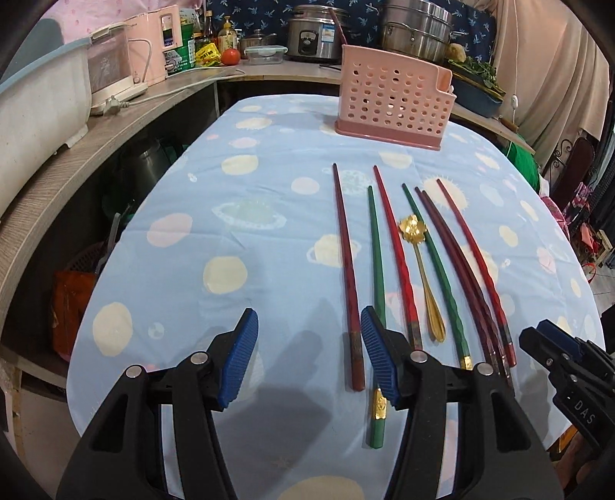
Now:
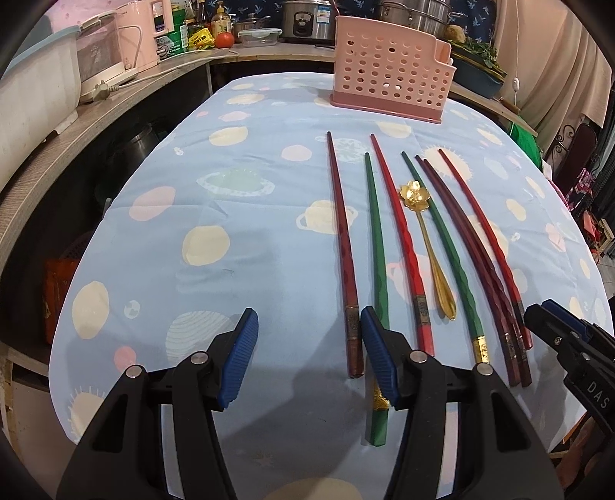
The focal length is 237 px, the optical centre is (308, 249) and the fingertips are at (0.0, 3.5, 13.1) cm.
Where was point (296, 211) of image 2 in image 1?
[307, 245]
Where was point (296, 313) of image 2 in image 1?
[306, 338]
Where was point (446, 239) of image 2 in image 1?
[439, 269]
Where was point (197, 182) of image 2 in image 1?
[213, 211]
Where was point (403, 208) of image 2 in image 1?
[402, 241]
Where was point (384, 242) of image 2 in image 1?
[384, 273]
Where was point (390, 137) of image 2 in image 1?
[392, 167]
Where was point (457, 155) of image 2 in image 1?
[454, 185]
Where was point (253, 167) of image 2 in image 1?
[265, 200]
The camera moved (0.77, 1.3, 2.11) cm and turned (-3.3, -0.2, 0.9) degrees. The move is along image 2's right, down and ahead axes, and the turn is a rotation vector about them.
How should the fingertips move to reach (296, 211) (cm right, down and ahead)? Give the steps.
Match in image 1: (307, 245)
Lens distortion: small
Corrected for the turn = (307, 245) rotated by (3.3, 0.2, -0.9) degrees = (308, 231)
Parallax in y = 231 - 211 = 20 px
Pixels from centre = 231 - 249 = -18 px
Depth = (focal length * move down - pixels from centre * move ahead) / parallax = (237 * 1.3 - (-18) * 2.11) / 20 = (308.1 - (-37.98)) / 20 = 346.08 / 20 = 17.3 cm
Right of the camera = (x - centre x) * depth / focal length = (296 - 308) * 17.3 / 237 = -0.9 cm
Down from the camera = (y - centre y) * depth / focal length = (211 - 249) * 17.3 / 237 = -2.8 cm
From the fingertips = (right, down, depth) - fingertips = (-0.9, -2.8, 17.3) - (0.0, 3.5, 13.1) = (-0.9, -6.3, 4.2) cm
Would the fingertips close on that exact spot? no
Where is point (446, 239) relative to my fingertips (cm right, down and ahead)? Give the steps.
Match in image 1: (439, 269)
Lens distortion: too large to triangulate
Depth by eye ~ 15.9 cm
Right of the camera ~ 10.6 cm
Down from the camera ~ -0.8 cm
From the fingertips = (right, down, depth) - fingertips = (10.6, -0.8, 15.9) - (0.0, 3.5, 13.1) = (10.6, -4.3, 2.8) cm
Would the fingertips close on that exact spot? no
